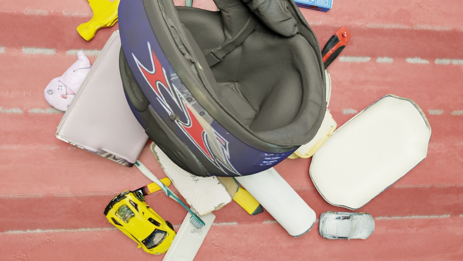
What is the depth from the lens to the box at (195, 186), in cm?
61.0
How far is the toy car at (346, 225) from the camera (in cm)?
68.1
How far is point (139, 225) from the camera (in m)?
0.602
